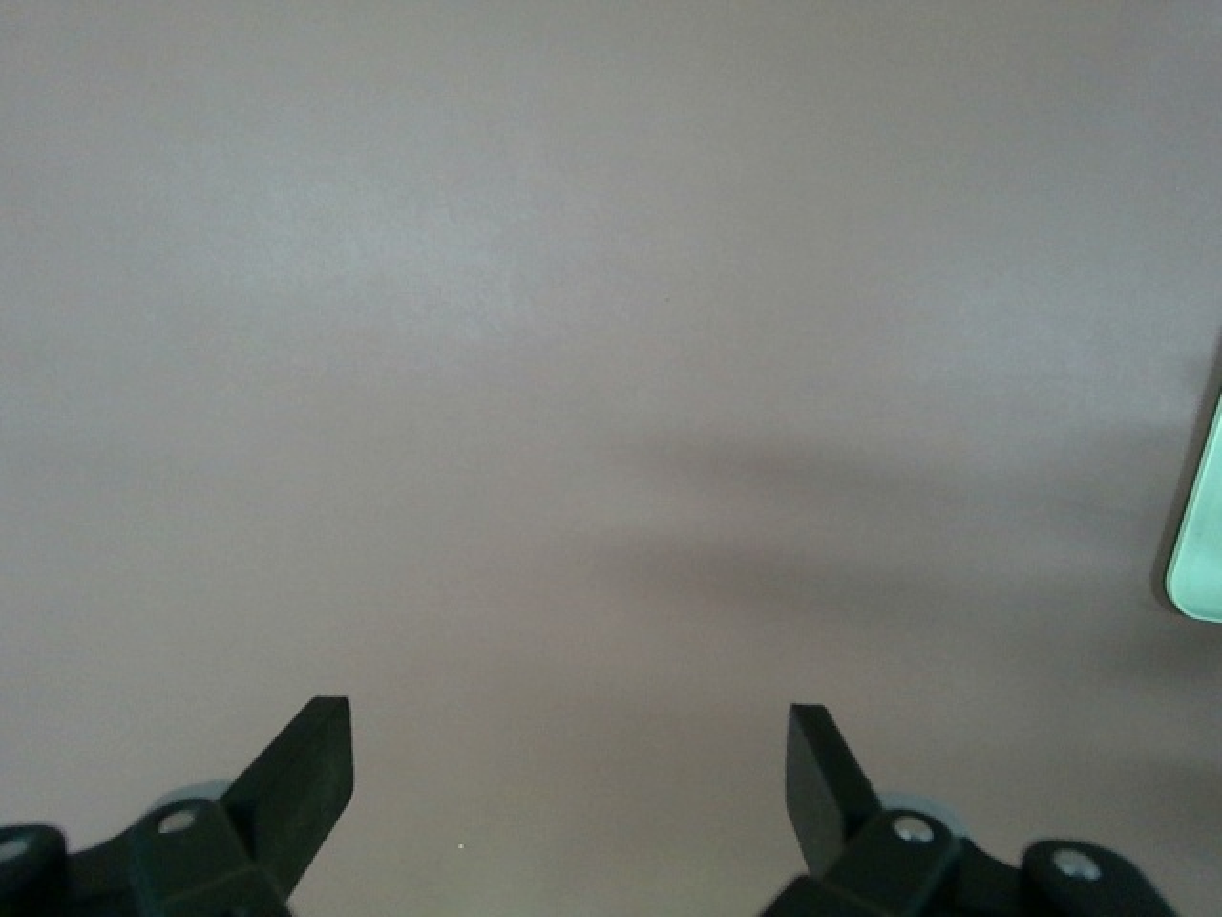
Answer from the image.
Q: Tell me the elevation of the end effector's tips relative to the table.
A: 0.450 metres
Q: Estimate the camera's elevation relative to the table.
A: 0.603 metres
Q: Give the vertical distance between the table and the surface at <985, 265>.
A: 0.000 metres
